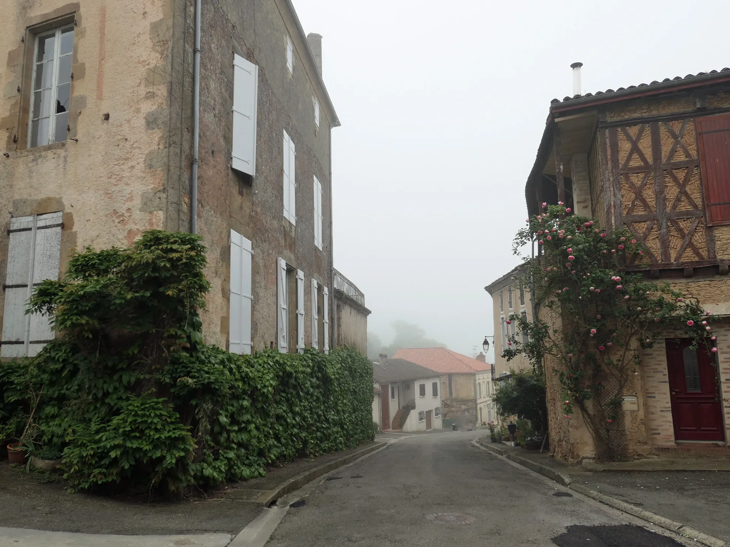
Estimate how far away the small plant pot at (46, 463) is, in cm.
703.1
